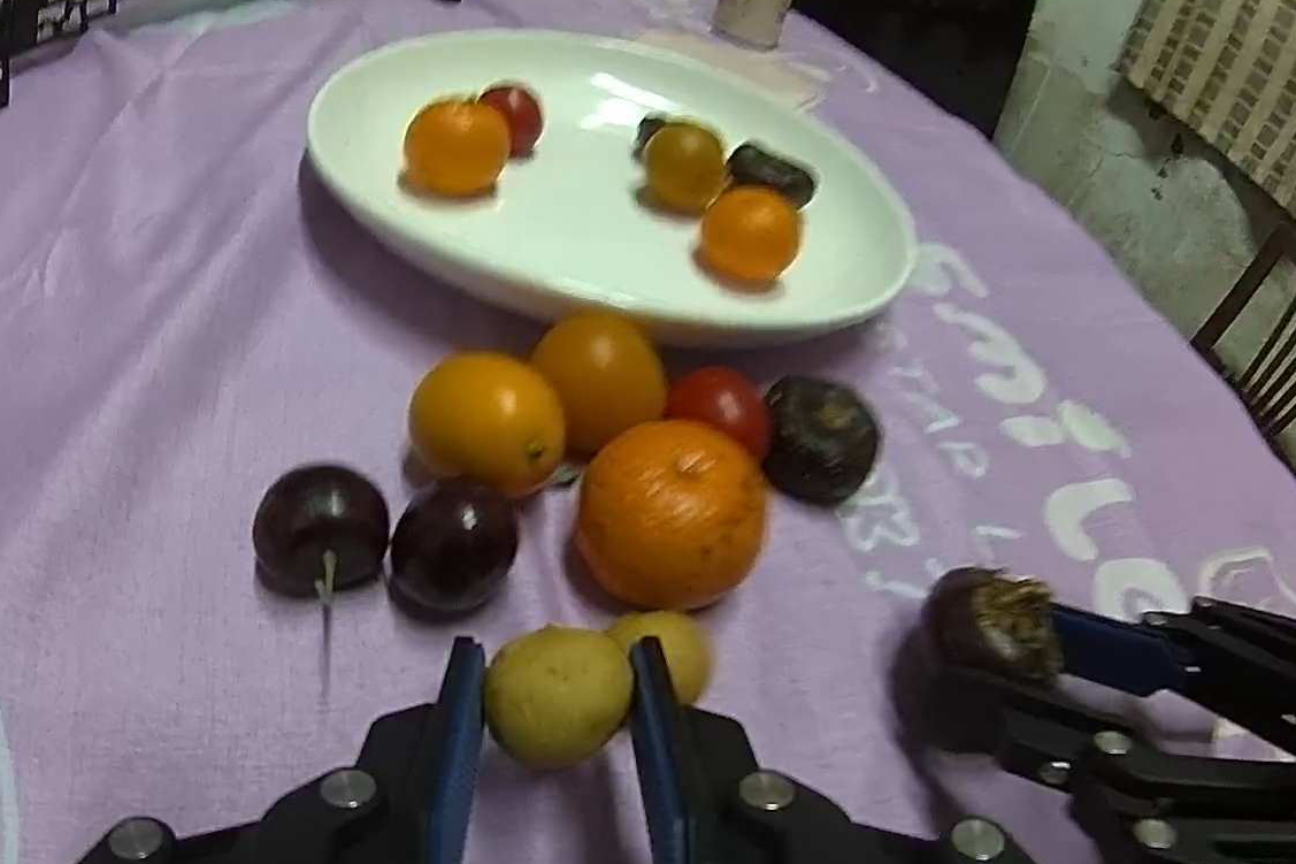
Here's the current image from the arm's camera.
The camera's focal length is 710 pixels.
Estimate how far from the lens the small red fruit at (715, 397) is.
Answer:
18.5 centimetres
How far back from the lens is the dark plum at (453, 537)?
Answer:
14.3 centimetres
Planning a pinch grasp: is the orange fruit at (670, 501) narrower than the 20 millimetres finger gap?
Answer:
No
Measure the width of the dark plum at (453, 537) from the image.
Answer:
2.5 centimetres
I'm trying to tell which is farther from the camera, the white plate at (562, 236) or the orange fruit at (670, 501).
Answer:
The white plate
